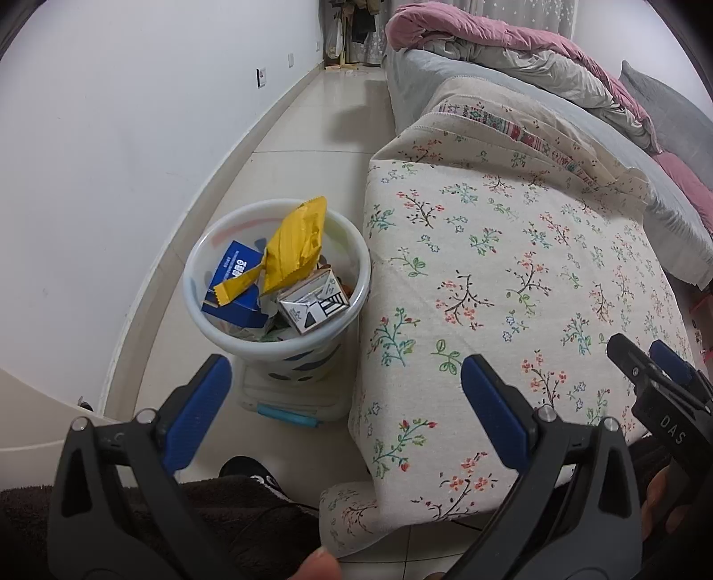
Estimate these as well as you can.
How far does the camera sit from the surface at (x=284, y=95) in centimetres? 120.2 cm
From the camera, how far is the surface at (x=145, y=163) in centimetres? 44.1 cm
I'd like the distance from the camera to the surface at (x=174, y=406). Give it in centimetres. 6.6 cm
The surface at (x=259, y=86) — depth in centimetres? 90.3 cm
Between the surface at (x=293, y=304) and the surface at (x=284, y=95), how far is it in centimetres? 144.7 cm
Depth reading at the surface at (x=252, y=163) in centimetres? 92.3 cm
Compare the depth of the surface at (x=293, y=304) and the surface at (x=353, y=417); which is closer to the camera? The surface at (x=293, y=304)
